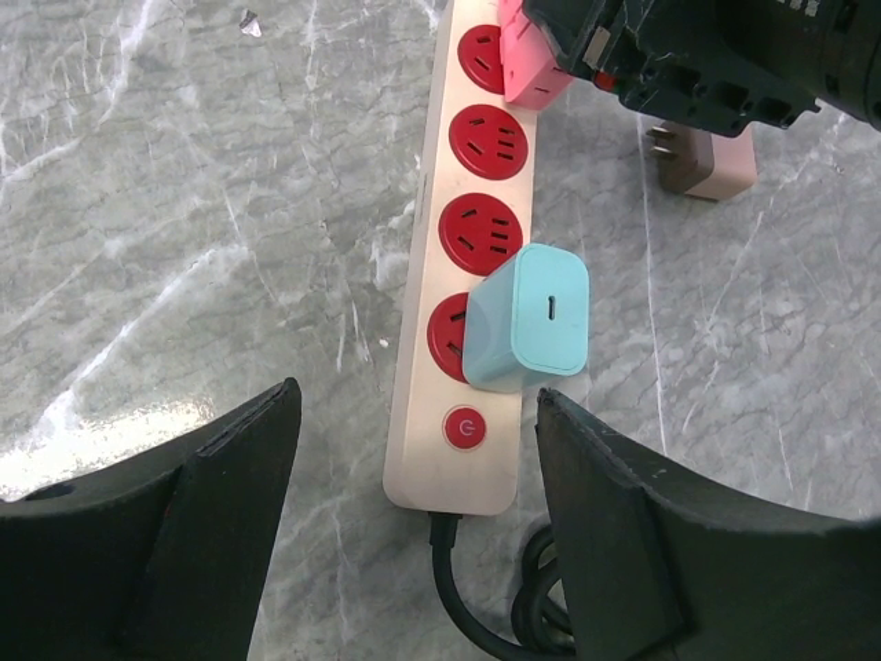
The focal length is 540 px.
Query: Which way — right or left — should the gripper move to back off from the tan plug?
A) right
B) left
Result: B
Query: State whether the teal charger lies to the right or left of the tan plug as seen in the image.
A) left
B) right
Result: A
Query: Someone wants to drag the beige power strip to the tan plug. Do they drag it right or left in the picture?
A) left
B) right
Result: B
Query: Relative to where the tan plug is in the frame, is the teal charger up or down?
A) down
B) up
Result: A
